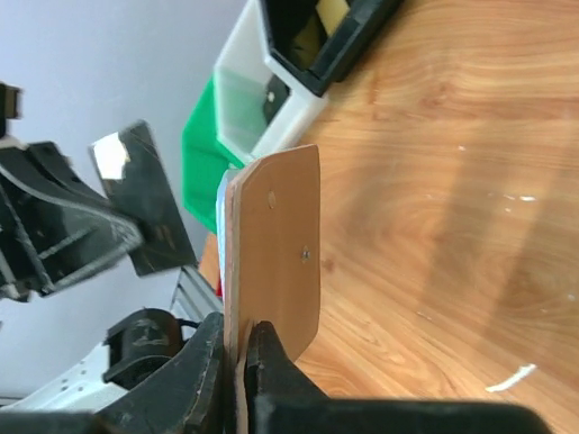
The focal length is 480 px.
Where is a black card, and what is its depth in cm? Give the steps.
Position in the image: (152, 200)
Edges: (117, 132), (165, 270)
Span in pixels = √((165 − 117)² + (270 − 132)²) = 146 px
Physical span ≈ 8.5 cm
Distance from the camera = focal length × physical span / span in pixels = 480 × 8.5 / 146 = 27.9 cm
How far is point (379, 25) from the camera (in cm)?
43.1
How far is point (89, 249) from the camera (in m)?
0.31
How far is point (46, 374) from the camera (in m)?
0.81
